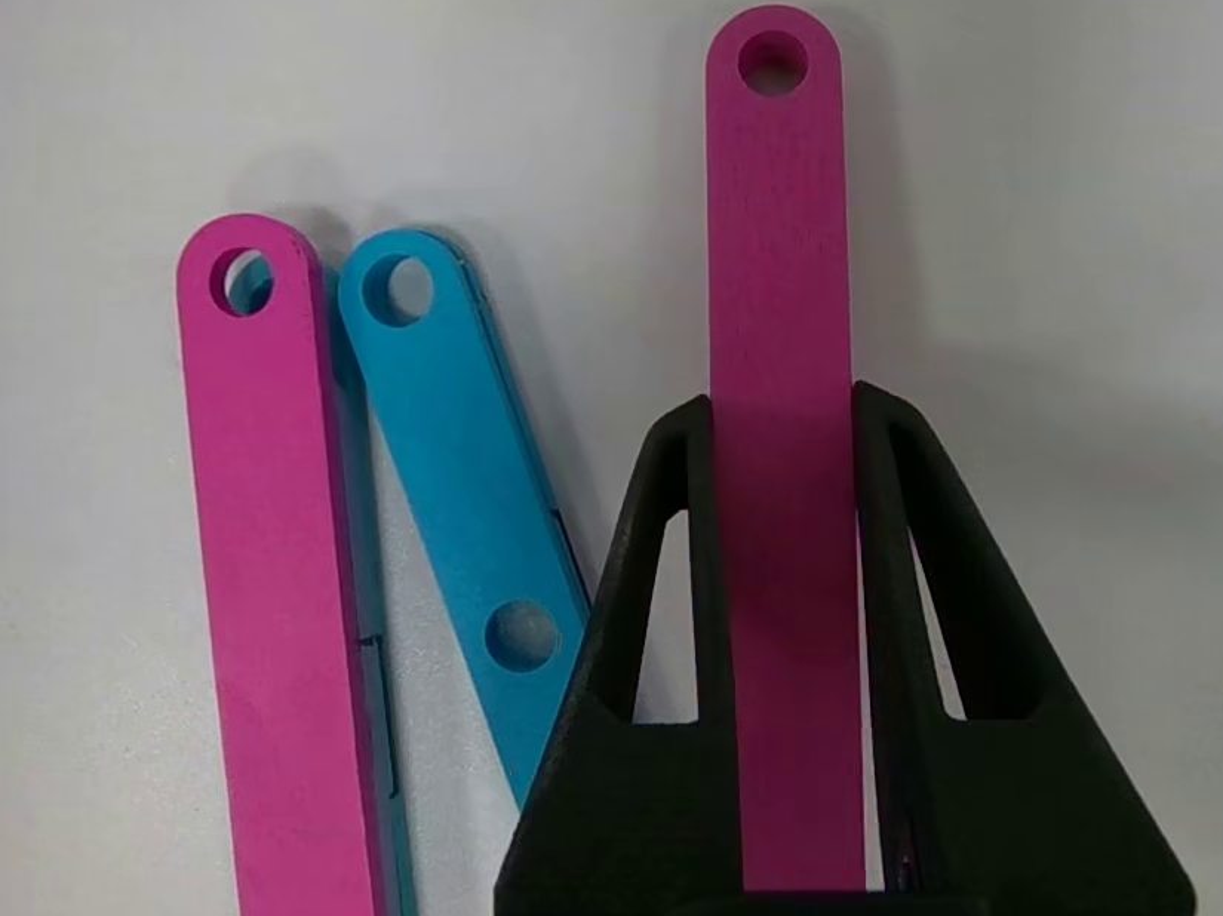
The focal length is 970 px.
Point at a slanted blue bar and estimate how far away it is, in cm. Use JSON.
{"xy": [446, 427], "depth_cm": 13.3}
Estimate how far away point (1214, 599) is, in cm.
12.9
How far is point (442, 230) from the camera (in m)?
0.139
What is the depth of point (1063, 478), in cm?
13.1
